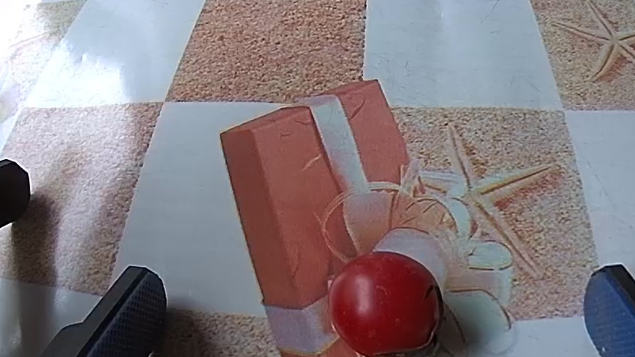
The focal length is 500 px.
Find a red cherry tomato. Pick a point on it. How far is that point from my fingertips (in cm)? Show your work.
Where the fingertips would meet: at (377, 269), depth ~ 12.9 cm
Red cherry tomato: at (383, 304), depth ~ 9.3 cm
Forward = object depth - fingertip depth = 9.3 - 12.9 = -3.6 cm
Right of the fingertips ~ 0.1 cm
Down from the fingertips ~ -0.3 cm
Distance = sqrt(forward**2 + right**2 + down**2) = sqrt((-3.6)**2 + 0.1**2 + (-0.3)**2) = 3.6 cm
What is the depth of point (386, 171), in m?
0.137
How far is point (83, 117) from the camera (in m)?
0.150
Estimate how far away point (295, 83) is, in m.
0.158
